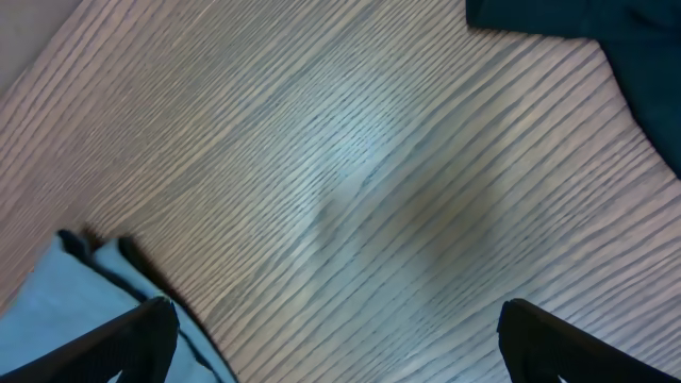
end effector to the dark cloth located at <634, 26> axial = 6 inches
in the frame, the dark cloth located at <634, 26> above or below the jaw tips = above
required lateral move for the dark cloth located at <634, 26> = right
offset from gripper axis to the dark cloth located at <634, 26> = right 7 inches, up 3 inches
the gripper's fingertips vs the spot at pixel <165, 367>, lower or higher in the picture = higher
